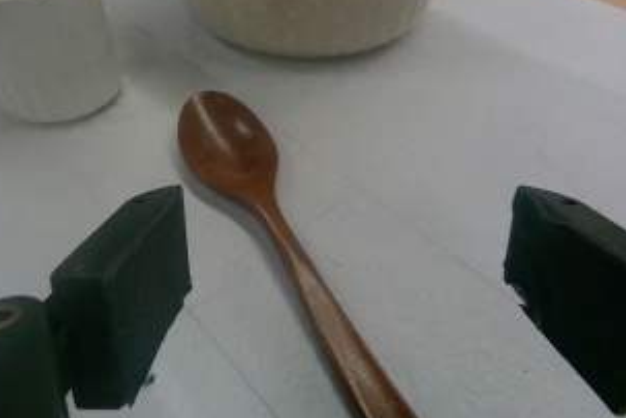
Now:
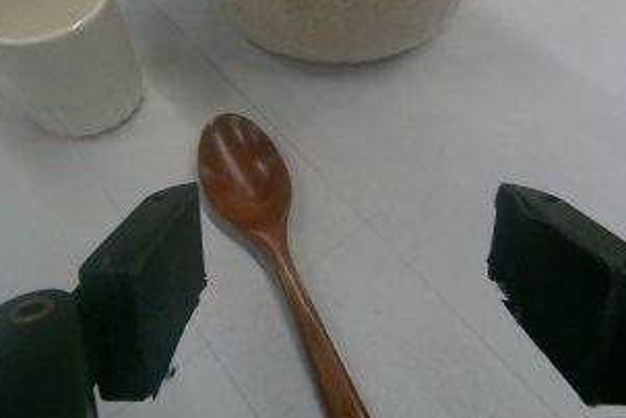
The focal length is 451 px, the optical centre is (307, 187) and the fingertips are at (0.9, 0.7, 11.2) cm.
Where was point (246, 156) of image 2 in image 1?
[229, 123]
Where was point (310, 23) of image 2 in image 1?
[289, 5]
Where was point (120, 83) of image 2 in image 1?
[96, 65]
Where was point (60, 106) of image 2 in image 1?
[33, 82]
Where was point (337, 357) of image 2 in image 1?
[344, 317]
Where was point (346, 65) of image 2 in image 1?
[324, 59]
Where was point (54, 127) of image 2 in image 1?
[25, 112]
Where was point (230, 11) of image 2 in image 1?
[209, 7]
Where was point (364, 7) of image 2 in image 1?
out of view
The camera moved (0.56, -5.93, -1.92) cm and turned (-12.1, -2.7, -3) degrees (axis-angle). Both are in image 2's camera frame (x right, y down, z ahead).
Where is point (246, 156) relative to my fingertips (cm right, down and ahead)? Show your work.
In image 1: (229, 123)
Lens distortion: small
Without the rotation = (229, 123) rotated by (12.1, 2.7, 3) degrees = (253, 18)
Parallax in y = 18 - 156 = -138 px
Pixels from centre = 18 - 187 = -169 px
Depth = (focal length * move down - pixels from centre * move ahead) / parallax = (451 * (-5.93) - (-169) * (-1.92)) / (-138) = (-2674.43 - 324.48) / (-138) = -2998.91 / (-138) = 21.7 cm
Right of the camera = (x - centre x) * depth / focal length = (246 - 307) * 21.7 / 451 = -2.9 cm
Down from the camera = (y - centre y) * depth / focal length = (156 - 187) * 21.7 / 451 = -1.5 cm
From the fingertips = (right, down, depth) - fingertips = (-2.9, -1.5, 21.7) - (0.9, 0.7, 11.2) = (-3.8, -2.2, 10.5) cm
Is that point where the fingertips would close? no
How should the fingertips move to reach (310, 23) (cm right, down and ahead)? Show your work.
In image 1: (289, 5)
Lens distortion: small
Without the rotation = (289, 5) rotated by (12.1, 2.7, 3) degrees = (323, -118)
Parallax in y = -118 - 23 = -141 px
Pixels from centre = -118 - 187 = -305 px
Depth = (focal length * move down - pixels from centre * move ahead) / parallax = (451 * (-5.93) - (-305) * (-1.92)) / (-141) = (-2674.43 - 585.6) / (-141) = -3260.03 / (-141) = 23.1 cm
Right of the camera = (x - centre x) * depth / focal length = (310 - 307) * 23.1 / 451 = 0.2 cm
Down from the camera = (y - centre y) * depth / focal length = (23 - 187) * 23.1 / 451 = -8.4 cm
From the fingertips = (right, down, depth) - fingertips = (0.2, -8.4, 23.1) - (0.9, 0.7, 11.2) = (-0.7, -9.1, 11.9) cm
Is that point where the fingertips would close? no
